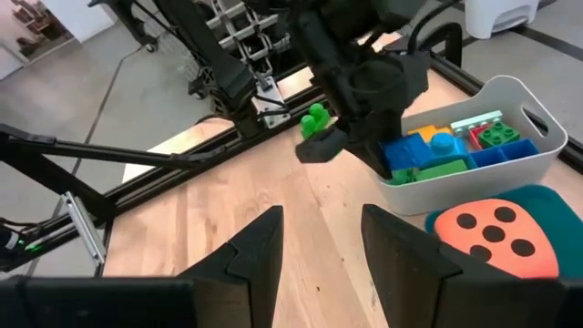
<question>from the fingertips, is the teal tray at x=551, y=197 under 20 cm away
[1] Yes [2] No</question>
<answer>2</answer>
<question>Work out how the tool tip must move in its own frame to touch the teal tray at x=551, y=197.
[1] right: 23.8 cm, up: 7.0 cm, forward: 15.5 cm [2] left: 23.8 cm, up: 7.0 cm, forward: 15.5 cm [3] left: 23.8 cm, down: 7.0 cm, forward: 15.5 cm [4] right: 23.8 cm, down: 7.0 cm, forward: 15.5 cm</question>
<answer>4</answer>
